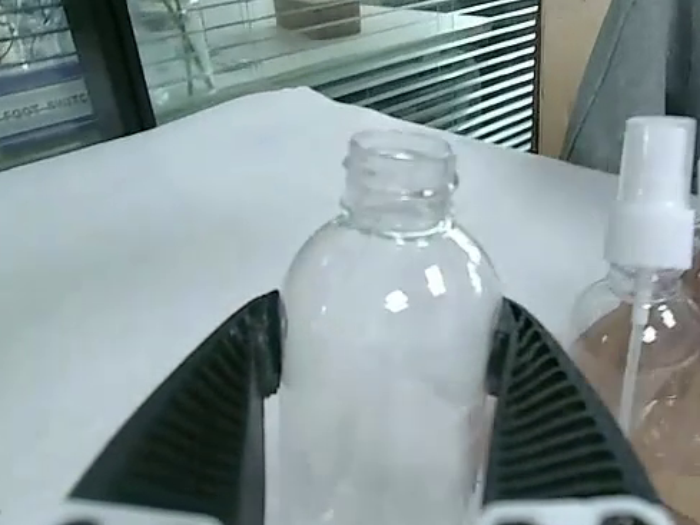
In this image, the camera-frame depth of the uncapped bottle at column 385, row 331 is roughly 4.5 inches.
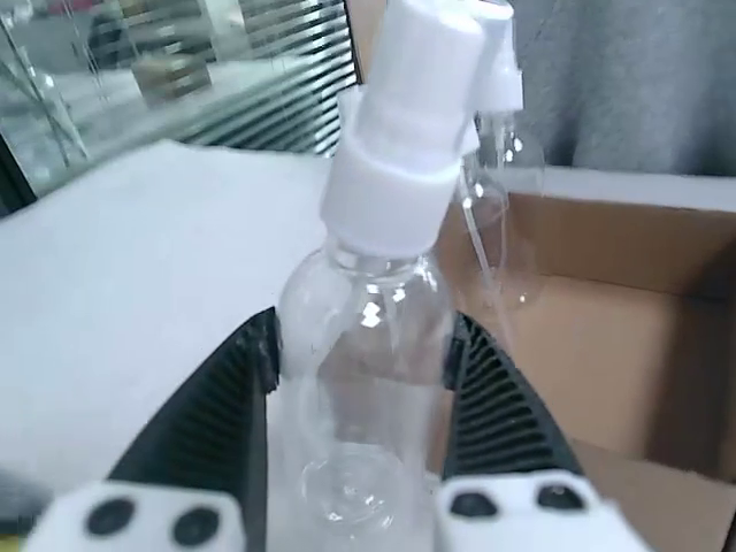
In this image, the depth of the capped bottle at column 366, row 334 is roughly 4.3 inches.
